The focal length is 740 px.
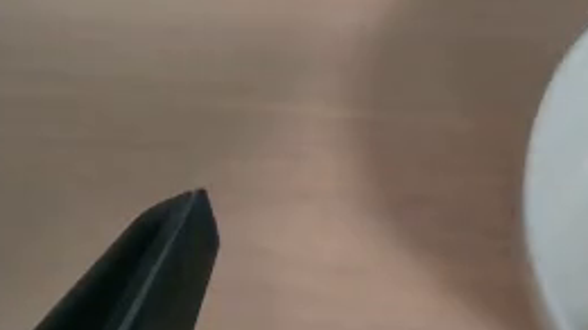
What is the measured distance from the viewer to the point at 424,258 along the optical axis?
0.723ft

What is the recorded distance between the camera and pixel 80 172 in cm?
23.6

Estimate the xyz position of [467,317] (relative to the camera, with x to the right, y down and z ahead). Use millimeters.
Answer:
(51, 45, 212)

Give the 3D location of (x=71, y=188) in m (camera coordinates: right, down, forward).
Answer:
(-0.064, 0.008, 0.234)

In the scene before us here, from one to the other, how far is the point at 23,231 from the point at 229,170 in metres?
0.060

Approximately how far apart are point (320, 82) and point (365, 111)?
0.018m

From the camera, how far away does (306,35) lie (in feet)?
0.836

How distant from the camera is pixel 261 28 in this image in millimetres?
256

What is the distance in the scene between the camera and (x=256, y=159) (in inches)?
9.30

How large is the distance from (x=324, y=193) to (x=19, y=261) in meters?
0.088

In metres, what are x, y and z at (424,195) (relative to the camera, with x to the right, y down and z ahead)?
(0.041, 0.009, 0.229)

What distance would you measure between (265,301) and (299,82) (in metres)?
0.073

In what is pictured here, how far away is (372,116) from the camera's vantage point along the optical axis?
24.1cm

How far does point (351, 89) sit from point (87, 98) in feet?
0.267

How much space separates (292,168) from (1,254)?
0.086 m

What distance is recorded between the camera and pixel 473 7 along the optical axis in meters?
0.258

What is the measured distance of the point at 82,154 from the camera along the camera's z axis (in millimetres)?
238

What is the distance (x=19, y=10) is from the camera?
0.260 metres
